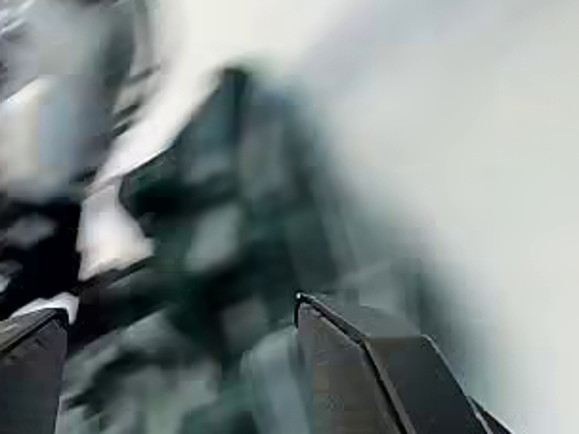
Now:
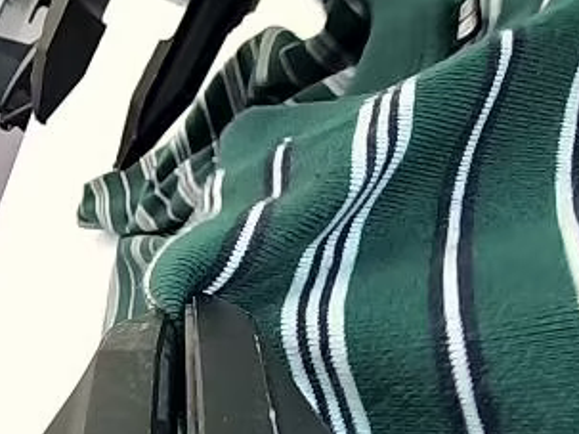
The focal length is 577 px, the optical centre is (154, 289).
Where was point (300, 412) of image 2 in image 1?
on the gripper
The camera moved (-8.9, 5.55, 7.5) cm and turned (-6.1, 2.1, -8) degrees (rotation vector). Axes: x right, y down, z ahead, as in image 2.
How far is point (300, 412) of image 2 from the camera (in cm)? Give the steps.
In image 1: it moves with the camera, so can't triangulate
Depth by eye: about 6.5 cm
